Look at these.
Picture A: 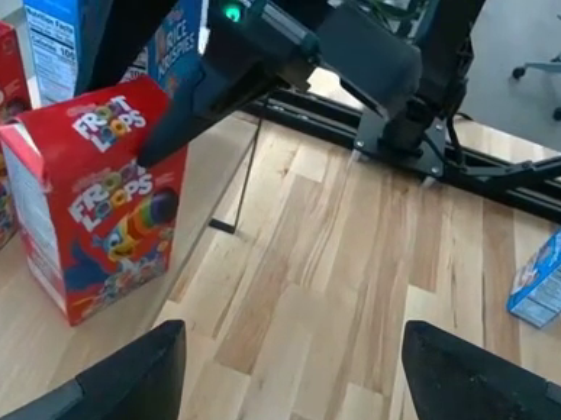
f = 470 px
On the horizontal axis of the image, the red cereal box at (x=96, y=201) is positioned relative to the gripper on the left.
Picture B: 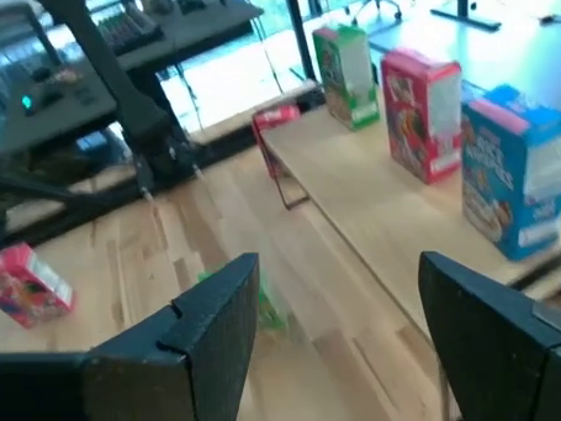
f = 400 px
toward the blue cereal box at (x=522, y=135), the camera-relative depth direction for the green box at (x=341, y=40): closer
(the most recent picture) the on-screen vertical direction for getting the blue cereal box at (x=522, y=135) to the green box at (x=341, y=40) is up
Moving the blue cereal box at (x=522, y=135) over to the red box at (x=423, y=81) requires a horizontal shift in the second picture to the left.
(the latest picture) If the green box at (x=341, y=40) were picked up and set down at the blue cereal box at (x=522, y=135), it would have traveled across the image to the right.
